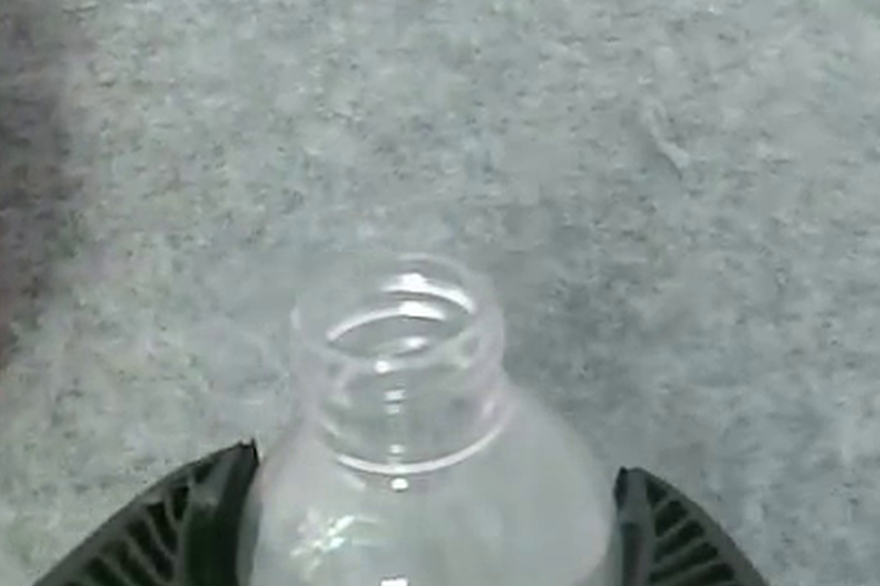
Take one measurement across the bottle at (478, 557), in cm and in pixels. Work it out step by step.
Real size ~ 4.4 cm
Edges: (239, 557), (618, 557)
Apparent size = 618 - 239 = 379 px
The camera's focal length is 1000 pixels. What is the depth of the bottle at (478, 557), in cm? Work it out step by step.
Depth = focal length * real size / apparent size = 1000 * 4.4 / 379 = 11.6 cm
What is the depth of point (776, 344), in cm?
28.8
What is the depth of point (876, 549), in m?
0.26
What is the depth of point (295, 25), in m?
0.33
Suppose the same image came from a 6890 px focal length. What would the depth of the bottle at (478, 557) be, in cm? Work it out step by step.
Depth = focal length * real size / apparent size = 6890 * 4.4 / 379 = 80.0 cm
